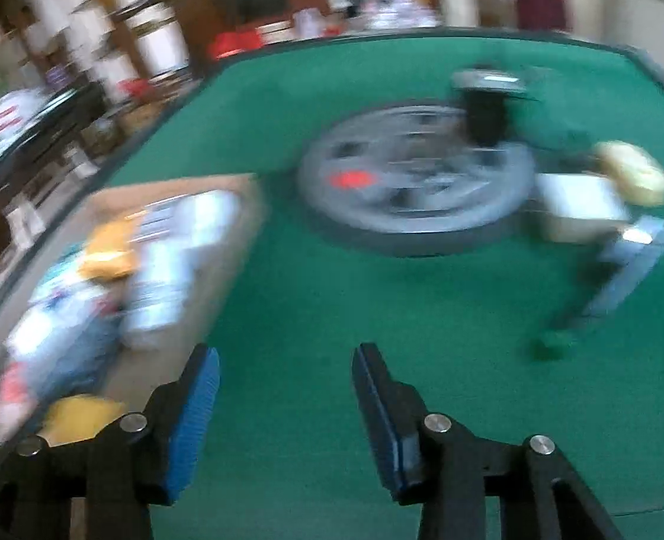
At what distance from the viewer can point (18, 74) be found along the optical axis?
187.4 cm

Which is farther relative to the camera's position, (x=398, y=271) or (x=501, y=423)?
(x=398, y=271)

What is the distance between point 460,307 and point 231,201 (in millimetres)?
175

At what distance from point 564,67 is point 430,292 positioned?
43.4 centimetres

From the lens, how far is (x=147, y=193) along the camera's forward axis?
30.5 centimetres

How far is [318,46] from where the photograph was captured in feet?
1.936

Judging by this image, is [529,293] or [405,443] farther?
[529,293]

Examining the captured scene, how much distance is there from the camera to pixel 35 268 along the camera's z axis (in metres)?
0.260

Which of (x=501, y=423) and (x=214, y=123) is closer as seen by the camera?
(x=501, y=423)

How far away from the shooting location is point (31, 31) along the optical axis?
1.823 m

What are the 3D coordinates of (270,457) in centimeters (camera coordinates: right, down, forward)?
(-2.8, 9.4, 16.4)

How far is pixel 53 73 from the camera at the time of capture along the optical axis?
2.119 meters

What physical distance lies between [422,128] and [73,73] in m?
3.470

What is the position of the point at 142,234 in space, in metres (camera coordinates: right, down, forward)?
(-0.143, -0.027, 0.251)

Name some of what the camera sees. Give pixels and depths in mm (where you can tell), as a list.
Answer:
- green pen (597,302)
- tray (113,347): 215 mm

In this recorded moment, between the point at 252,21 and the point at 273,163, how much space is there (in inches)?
87.60

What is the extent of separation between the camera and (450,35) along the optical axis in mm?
510

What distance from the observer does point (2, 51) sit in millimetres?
1639
